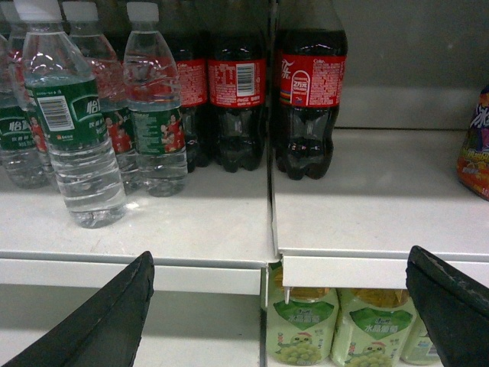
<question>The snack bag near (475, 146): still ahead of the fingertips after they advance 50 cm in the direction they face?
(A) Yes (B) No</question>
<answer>(B) No</answer>
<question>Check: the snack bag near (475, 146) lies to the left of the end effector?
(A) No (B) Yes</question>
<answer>(A) No</answer>
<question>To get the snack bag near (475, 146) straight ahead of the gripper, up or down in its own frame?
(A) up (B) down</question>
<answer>(B) down</answer>
